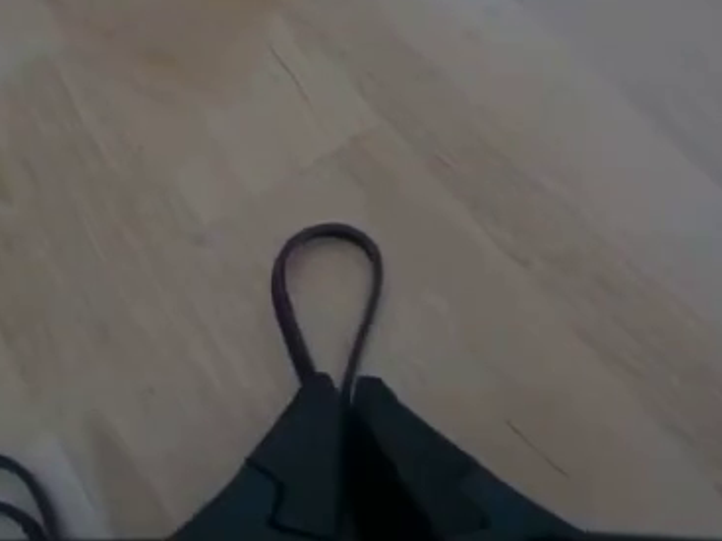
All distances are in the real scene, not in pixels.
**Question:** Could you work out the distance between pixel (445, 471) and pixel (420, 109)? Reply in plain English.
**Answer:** Around 2.9 inches.

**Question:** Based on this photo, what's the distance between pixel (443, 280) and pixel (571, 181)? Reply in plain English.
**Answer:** About 1.2 inches, straight-line.

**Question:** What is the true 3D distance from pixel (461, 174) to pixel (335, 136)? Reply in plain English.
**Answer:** Close to 0.9 inches.

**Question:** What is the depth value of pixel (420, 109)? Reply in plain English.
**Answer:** About 4.9 inches from the camera.

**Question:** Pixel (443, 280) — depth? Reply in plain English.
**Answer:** Its depth is about 4.4 inches.

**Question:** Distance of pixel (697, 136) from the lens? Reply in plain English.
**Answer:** Somewhere near 5.0 inches.

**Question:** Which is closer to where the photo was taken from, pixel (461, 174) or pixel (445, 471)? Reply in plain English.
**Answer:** That would be pixel (445, 471).

